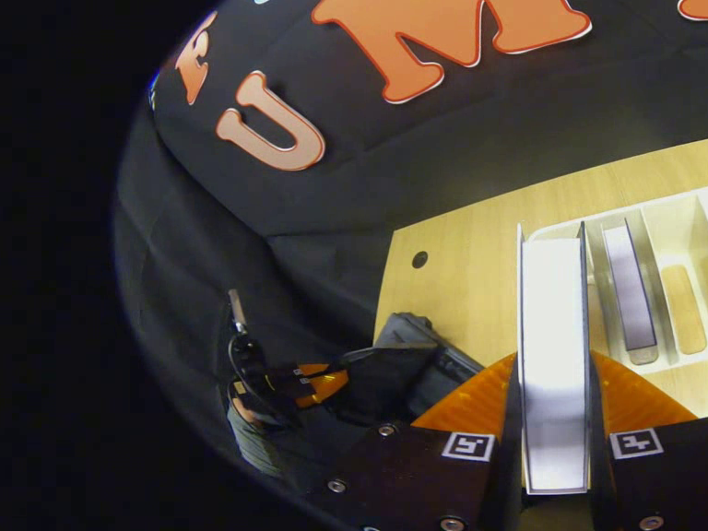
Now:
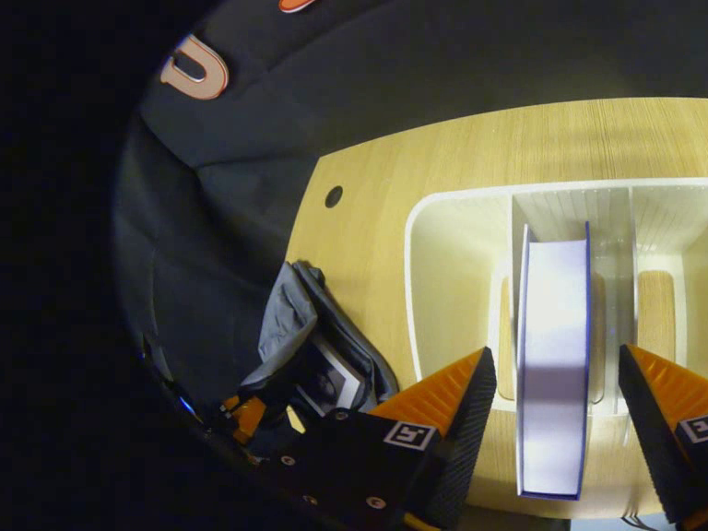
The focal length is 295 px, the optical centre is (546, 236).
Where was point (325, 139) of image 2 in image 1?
[403, 214]
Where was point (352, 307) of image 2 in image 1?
[459, 344]
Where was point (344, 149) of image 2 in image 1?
[417, 223]
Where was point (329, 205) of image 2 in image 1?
[416, 266]
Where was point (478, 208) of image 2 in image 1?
[567, 235]
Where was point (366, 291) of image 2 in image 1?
[466, 331]
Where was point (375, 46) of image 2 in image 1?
[453, 142]
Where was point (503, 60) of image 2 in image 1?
[544, 146]
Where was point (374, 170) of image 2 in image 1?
[453, 236]
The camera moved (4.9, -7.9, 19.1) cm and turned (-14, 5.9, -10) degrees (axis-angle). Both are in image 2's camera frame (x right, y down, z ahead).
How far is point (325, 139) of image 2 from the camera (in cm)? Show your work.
Same point in image 1: (403, 214)
Lens distortion: too large to triangulate
Estimated depth ≈ 49.4 cm
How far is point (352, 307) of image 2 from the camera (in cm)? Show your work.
Same point in image 1: (459, 344)
Lens distortion: too large to triangulate
Estimated depth ≈ 42.0 cm
